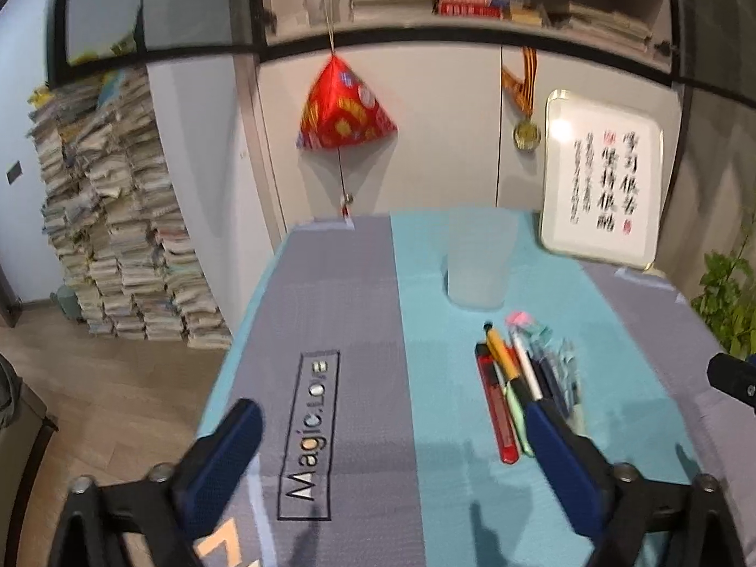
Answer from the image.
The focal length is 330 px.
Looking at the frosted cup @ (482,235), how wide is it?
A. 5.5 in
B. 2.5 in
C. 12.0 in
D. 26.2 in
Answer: B
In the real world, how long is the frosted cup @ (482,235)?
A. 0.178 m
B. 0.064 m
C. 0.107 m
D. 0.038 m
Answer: C
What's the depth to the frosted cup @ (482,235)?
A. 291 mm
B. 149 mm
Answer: A
